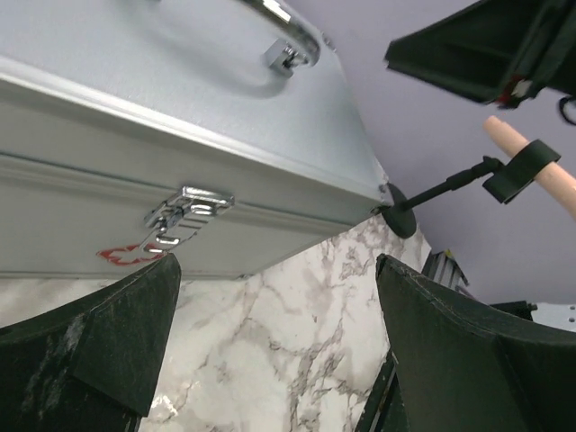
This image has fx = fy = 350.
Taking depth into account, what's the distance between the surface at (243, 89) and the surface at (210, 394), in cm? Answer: 21.5 cm
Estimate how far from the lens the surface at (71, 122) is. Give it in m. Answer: 0.105 m
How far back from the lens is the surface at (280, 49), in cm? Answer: 19.2 cm
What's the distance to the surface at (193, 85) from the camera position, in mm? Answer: 140 mm
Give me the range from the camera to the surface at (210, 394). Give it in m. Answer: 0.259 m
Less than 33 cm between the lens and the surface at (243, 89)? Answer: Yes
